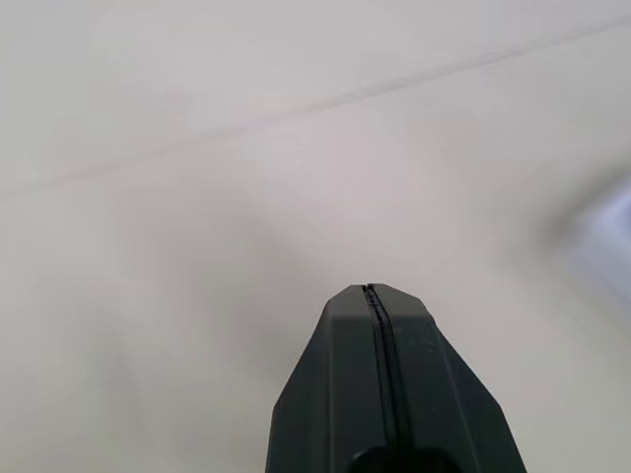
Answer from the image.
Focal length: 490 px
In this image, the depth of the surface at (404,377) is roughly 6 cm.
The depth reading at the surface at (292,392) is 7 cm.
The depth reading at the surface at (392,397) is 6 cm.
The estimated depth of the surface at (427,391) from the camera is 6 cm.
